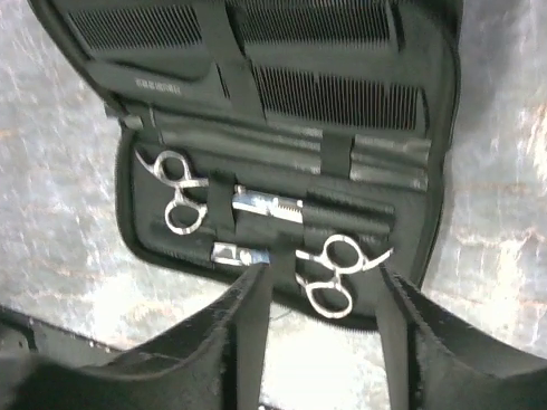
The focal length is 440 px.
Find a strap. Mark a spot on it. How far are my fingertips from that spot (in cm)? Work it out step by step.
Where the fingertips would meet: at (323, 272), depth ≈ 14.9 cm
Strap: at (337, 145), depth ≈ 24.8 cm
Ahead = object depth - fingertip depth = 24.8 - 14.9 = 9.9 cm
Right of the fingertips ≈ 0.7 cm
Down from the fingertips ≈ -5.8 cm
Distance = √(ahead² + right² + down²) = √(9.9² + 0.7² + (-5.8)²) = 11.5 cm
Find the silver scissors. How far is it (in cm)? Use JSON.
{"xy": [226, 254], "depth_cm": 30.7}
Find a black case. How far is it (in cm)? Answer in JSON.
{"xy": [300, 76], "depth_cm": 22.5}
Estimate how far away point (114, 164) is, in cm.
32.0
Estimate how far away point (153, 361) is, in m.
0.07
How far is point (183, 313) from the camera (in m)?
0.35
